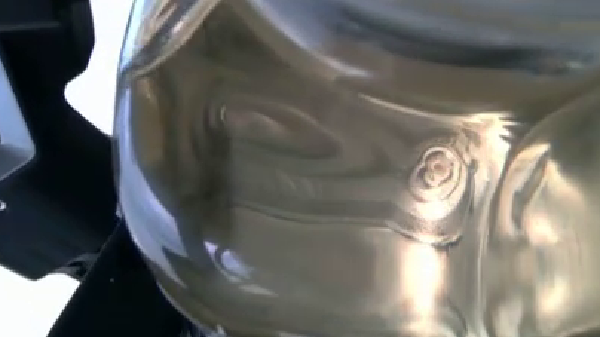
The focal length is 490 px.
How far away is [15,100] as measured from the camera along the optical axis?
18.2 centimetres

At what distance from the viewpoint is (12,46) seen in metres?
0.169

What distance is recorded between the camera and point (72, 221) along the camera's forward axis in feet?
0.774

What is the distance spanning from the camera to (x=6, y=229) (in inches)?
9.05

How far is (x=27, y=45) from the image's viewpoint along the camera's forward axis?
0.169m

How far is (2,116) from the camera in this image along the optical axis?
190mm
